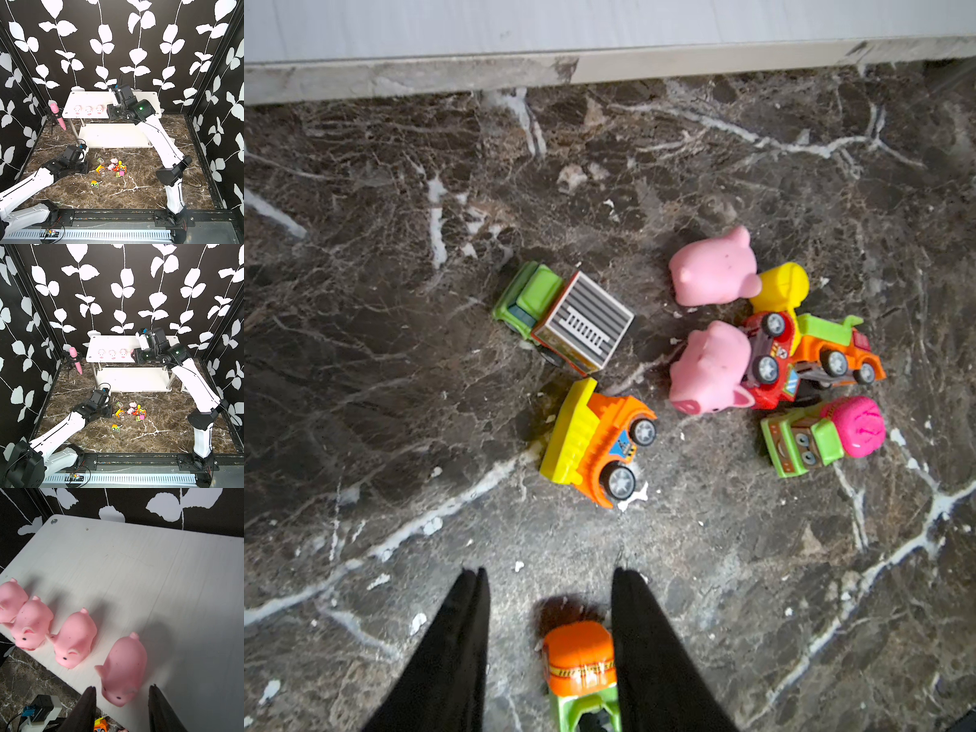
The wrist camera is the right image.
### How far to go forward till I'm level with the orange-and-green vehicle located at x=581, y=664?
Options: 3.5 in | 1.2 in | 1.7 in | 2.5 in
1.2 in

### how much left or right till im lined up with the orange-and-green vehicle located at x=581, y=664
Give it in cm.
right 1.2 cm

